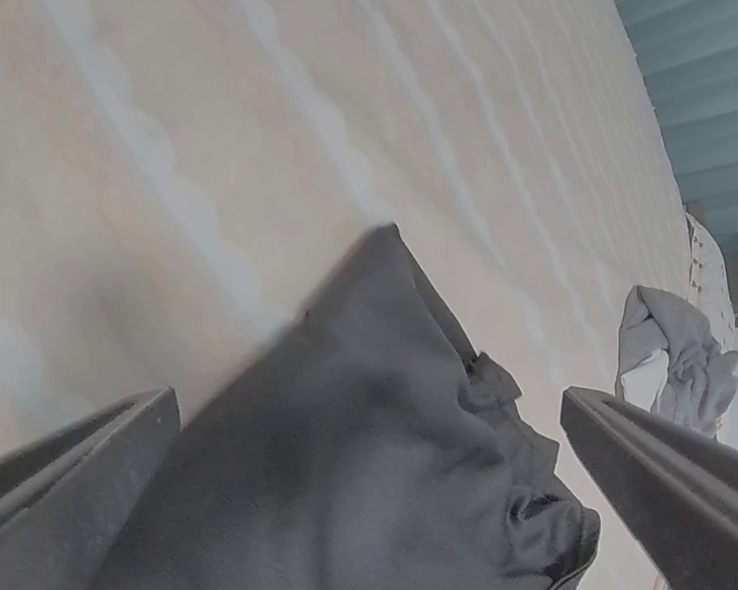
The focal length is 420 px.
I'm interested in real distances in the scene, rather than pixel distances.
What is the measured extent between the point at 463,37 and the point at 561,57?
0.245 meters

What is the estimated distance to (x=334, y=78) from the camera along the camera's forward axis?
184 millimetres

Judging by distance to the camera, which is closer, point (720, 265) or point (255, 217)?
point (255, 217)

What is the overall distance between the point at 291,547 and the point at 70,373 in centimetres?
10.7

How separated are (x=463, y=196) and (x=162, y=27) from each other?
0.194m

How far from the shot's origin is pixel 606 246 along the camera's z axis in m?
0.471

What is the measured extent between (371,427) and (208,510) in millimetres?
76

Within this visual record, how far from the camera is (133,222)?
12.7 cm

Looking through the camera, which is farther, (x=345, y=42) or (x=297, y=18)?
(x=345, y=42)

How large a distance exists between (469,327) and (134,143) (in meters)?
0.206

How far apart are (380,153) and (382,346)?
96 millimetres

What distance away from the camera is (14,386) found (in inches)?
4.00

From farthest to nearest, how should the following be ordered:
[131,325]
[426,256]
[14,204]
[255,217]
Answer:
[426,256], [255,217], [131,325], [14,204]

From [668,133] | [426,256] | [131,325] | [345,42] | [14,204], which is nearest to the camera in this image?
[14,204]

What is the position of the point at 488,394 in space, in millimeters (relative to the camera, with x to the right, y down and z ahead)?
(68, 59, 242)

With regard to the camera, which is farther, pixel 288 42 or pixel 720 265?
pixel 720 265

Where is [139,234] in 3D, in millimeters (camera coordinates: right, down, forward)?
(-77, -18, 128)

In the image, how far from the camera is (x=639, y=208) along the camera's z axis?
2.087 ft

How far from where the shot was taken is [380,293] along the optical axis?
188 millimetres

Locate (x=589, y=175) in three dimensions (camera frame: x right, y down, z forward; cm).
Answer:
(26.1, -13.1, 44.1)

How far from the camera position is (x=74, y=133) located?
110mm

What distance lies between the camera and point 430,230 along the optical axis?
23.0 cm

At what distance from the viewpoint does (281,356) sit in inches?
6.26
